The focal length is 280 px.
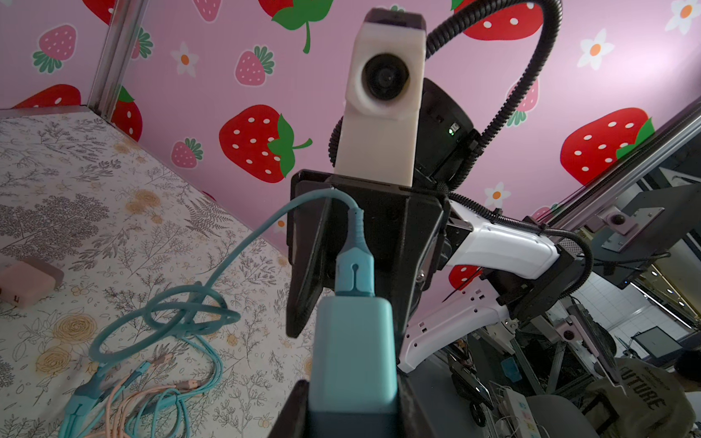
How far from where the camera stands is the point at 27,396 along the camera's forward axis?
0.279 m

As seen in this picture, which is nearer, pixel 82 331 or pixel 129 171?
pixel 82 331

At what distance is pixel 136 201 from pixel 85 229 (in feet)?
0.355

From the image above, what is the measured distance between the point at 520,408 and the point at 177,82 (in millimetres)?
778

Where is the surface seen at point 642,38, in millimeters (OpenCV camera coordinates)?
(532, -306, 513)

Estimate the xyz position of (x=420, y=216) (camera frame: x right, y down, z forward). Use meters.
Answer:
(0.035, -0.001, 0.139)

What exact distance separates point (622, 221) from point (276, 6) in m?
0.823

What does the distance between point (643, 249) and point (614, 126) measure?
0.241 m

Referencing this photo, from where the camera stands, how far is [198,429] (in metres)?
0.079

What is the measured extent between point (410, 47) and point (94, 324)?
1.525 ft

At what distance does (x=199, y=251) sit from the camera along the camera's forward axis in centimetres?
54.6

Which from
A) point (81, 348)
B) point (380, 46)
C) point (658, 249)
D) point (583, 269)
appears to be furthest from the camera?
point (658, 249)

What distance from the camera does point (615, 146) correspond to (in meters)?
0.582

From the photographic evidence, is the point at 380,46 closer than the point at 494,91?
Yes

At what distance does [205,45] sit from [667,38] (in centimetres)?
88.1

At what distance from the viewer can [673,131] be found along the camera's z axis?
1.781ft

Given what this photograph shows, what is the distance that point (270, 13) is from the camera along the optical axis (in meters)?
0.569

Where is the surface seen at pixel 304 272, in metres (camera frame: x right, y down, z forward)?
(-0.022, 0.024, 0.133)

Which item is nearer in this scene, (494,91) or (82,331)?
(82,331)

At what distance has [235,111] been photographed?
25.36 inches

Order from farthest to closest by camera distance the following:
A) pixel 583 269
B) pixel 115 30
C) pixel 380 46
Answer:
1. pixel 115 30
2. pixel 583 269
3. pixel 380 46

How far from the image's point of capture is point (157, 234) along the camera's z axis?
0.515 meters

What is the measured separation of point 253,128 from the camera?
2.145 feet
